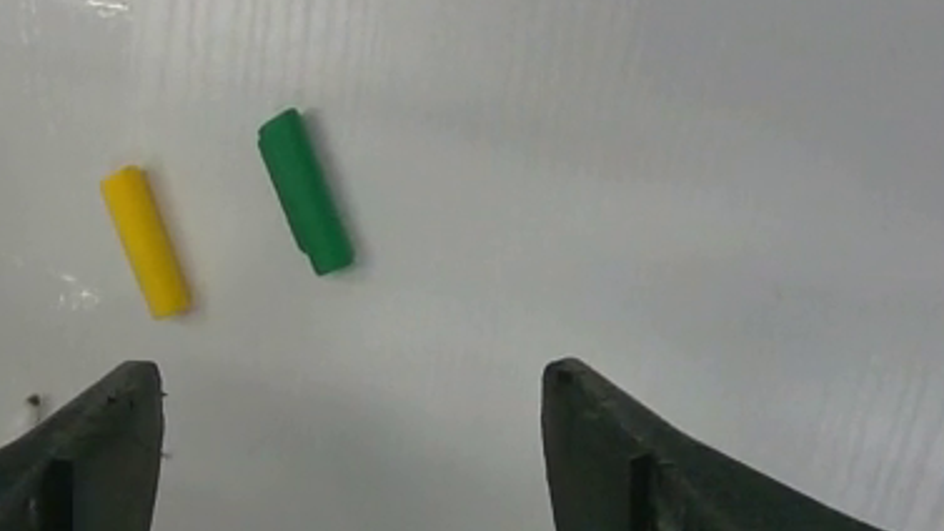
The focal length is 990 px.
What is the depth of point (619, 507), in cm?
10.5
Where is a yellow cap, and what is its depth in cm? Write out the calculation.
Location: (146, 244)
Opposite edges: (120, 171), (175, 316)
Span in the image = sqrt((175 - 120)^2 + (316 - 171)^2) = 155 px
Actual span: about 4.2 cm
Depth = focal length * actual span / span in the image = 990 * 4.2 / 155 = 26.8 cm
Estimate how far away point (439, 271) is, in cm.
24.8
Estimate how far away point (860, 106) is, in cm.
20.7
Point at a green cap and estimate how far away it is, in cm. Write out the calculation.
Location: (304, 191)
Opposite edges: (275, 116), (336, 272)
Span in the image = sqrt((336 - 275)^2 + (272 - 116)^2) = 168 px
Actual span: about 4.2 cm
Depth = focal length * actual span / span in the image = 990 * 4.2 / 168 = 24.8 cm
